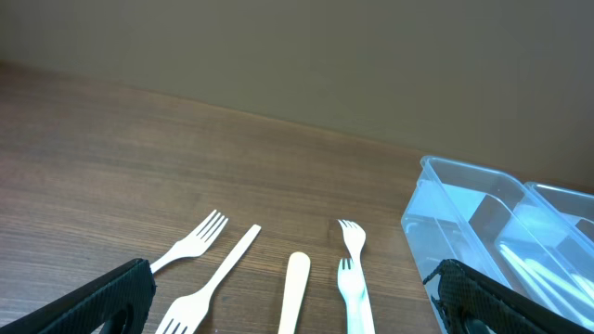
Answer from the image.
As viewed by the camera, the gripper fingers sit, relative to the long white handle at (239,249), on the right.
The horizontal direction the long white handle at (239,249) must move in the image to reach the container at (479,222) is right.
